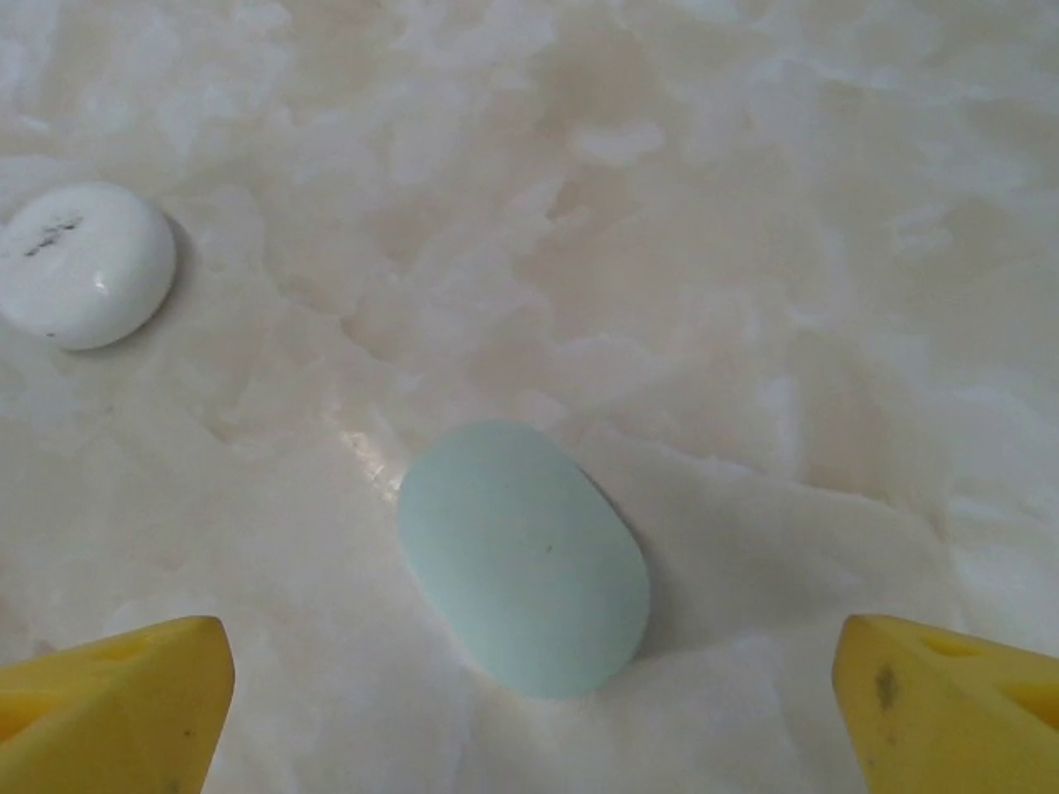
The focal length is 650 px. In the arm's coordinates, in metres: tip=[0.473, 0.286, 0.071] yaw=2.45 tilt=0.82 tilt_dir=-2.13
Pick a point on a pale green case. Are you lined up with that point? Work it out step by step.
Pale green case: at (523, 554)
Spot straight below the gripper: (567, 650)
Offset right in the image: about -0.009 m
Offset up in the image: about 0.021 m
Image right, in the arm's axes = (cos(yaw), sin(yaw)) = (cos(2.45), sin(2.45)) = (-0.770, 0.638)
Image up, in the arm's axes = (-sin(yaw), cos(yaw)) = (-0.638, -0.770)
Move = offset right * image right + offset up * image up = -0.009 * (-0.770, 0.638) + 0.021 * (-0.638, -0.770) = (-0.006, -0.022) m
Target = tip + move = (0.473, 0.286) + (-0.006, -0.022) = (0.467, 0.264) m
Length of the move = sqrt((-0.006)^2 + (-0.022)^2) = 0.023 m
Lined up (within 0.02 m)? 0.023 >= 0.02, so no
